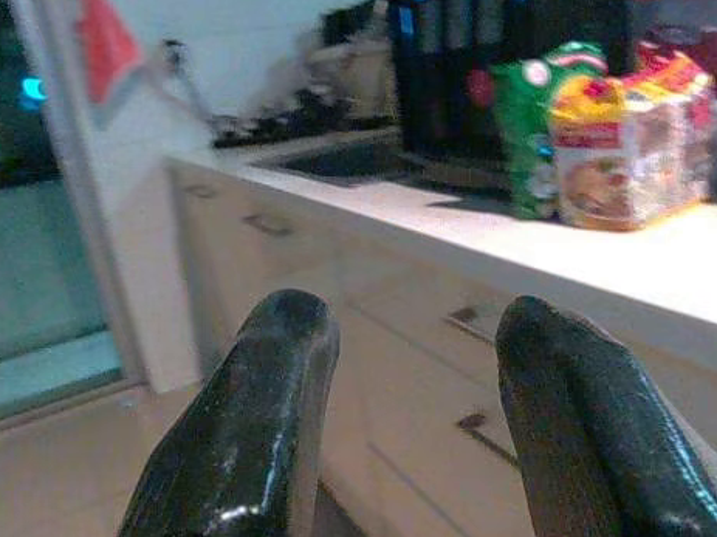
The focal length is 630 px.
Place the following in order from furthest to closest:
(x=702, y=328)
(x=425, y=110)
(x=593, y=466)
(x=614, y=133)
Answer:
(x=425, y=110) > (x=614, y=133) > (x=702, y=328) > (x=593, y=466)

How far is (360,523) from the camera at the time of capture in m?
1.108

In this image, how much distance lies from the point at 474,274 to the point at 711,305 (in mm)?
218

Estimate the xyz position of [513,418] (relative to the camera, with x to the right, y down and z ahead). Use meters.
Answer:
(0.024, 0.023, 0.097)

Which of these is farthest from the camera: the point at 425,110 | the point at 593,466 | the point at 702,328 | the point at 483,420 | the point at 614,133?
the point at 425,110

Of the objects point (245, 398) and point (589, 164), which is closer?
point (245, 398)

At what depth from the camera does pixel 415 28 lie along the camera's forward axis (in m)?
0.833

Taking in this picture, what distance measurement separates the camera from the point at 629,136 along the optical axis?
0.513 metres

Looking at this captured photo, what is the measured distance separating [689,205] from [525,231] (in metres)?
0.148

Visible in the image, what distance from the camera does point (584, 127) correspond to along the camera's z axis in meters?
0.540

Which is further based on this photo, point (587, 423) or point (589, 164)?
point (589, 164)

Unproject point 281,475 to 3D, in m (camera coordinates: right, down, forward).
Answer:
(-0.008, 0.020, 0.061)

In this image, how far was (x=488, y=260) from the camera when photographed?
558mm

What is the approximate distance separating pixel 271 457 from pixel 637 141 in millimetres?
523

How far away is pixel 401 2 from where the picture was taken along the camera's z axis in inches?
33.04

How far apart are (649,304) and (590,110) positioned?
200 millimetres

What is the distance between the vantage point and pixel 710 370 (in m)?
0.391

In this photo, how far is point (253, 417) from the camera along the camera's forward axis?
0.066 m

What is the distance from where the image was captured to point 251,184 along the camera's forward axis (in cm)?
106.0

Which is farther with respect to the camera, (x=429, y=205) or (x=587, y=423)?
(x=429, y=205)

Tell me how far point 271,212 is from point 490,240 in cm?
50.8

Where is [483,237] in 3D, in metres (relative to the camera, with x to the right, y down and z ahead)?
(0.121, -0.030, 0.601)

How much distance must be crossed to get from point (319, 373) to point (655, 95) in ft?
1.791
